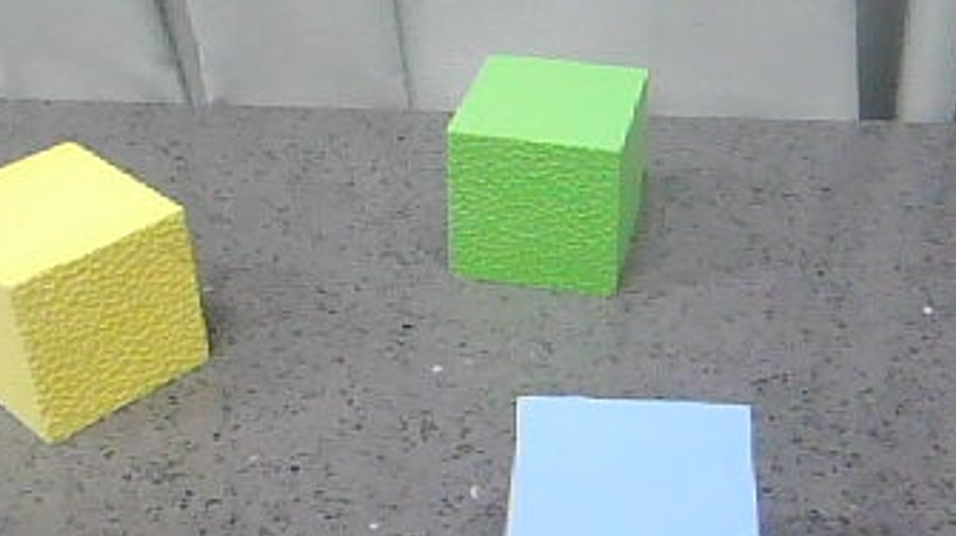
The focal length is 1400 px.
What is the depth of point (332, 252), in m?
0.521
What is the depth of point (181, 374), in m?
0.461
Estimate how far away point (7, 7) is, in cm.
58.7
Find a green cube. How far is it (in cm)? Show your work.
Pixel: (549, 132)
Edge pixels: (534, 283), (554, 61)
Size in the image = √((554 − 534)² + (283 − 61)²) = 223 px
True size ≈ 8.1 cm
Depth = focal length × true size / size in the image = 1400 × 8.1 / 223 = 50.9 cm
